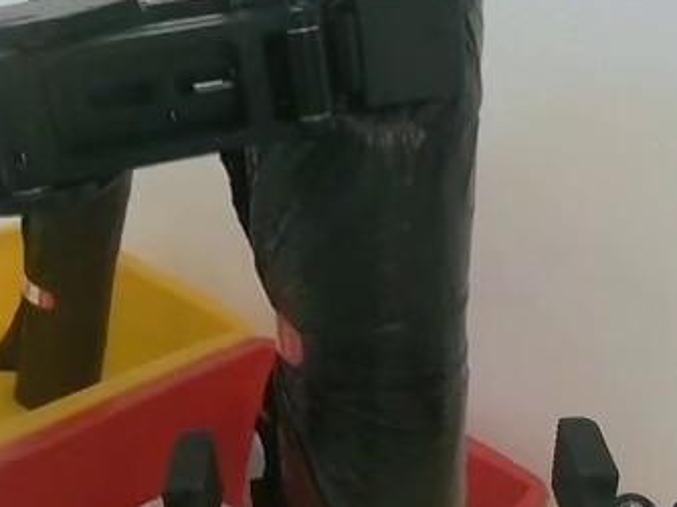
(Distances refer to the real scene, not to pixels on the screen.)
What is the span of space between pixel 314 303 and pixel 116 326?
1.168 ft

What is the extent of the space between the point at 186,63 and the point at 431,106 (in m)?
0.04

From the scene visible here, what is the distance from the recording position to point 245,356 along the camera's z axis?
41.6 centimetres

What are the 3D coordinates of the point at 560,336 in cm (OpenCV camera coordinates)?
(11.2, 4.2, 39.5)

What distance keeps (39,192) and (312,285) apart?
53mm

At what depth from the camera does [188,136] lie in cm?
12.5

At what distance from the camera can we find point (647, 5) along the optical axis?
34.6cm

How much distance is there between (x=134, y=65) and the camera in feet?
0.39

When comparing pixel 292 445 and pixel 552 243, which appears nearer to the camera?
pixel 292 445

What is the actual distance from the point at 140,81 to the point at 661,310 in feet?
1.01

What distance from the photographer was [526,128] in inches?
15.15

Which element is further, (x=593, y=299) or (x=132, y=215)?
(x=132, y=215)

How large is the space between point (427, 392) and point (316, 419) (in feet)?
0.08

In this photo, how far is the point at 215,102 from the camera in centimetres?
12.5

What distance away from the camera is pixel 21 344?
0.42 metres

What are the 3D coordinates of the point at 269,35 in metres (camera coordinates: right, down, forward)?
(-0.011, -0.034, 0.125)

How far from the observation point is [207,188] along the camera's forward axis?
49.2 cm

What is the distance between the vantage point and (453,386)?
0.539 ft

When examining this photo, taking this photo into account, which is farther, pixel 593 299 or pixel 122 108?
pixel 593 299

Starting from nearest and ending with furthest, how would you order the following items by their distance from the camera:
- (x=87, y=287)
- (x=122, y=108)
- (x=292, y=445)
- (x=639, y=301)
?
1. (x=122, y=108)
2. (x=292, y=445)
3. (x=639, y=301)
4. (x=87, y=287)

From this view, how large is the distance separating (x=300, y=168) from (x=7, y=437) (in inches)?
8.91

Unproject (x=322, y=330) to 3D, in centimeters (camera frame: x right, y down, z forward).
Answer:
(-0.3, 1.5, 15.4)

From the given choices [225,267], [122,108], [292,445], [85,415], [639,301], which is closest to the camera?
[122,108]
